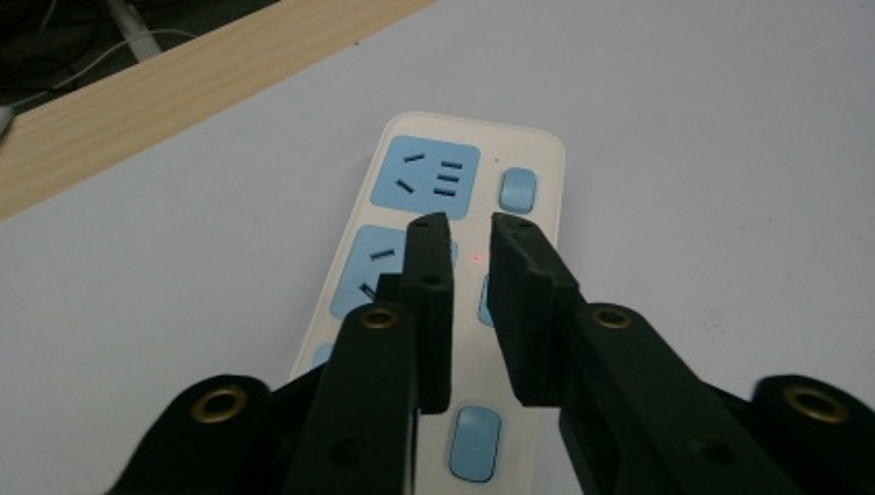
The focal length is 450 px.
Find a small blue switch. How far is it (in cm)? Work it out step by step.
Position in the image: (521, 180)
Opposite edges: (501, 187), (533, 193)
Size in pixels = √((533 − 501)² + (193 − 187)²) = 33 px
Actual size ≈ 1.1 cm
Distance = focal length × actual size / size in pixels = 450 × 1.1 / 33 = 15.0 cm
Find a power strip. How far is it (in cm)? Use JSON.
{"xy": [461, 168], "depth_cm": 16.3}
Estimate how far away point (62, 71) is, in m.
1.16
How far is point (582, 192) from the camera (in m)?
0.19
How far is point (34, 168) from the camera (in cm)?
22.9
